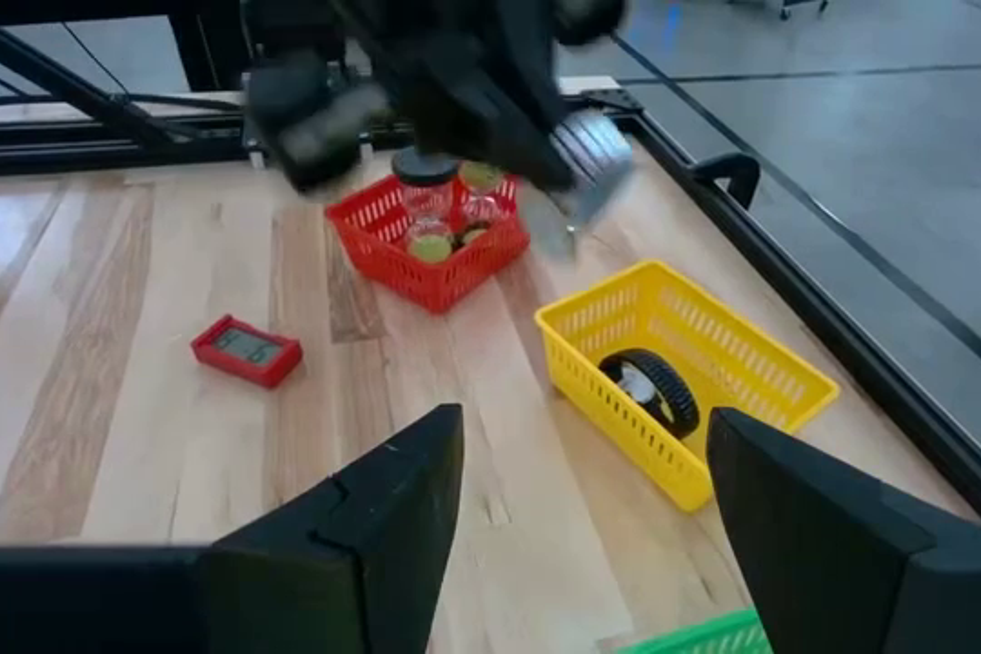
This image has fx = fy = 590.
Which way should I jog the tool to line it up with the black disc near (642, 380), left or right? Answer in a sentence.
For the black disc near (642, 380), it's right.
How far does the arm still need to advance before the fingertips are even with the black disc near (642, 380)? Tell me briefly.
231 millimeters ahead.
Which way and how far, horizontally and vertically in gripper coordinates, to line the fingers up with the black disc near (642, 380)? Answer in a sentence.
Shift 57 millimeters right and 99 millimeters down.
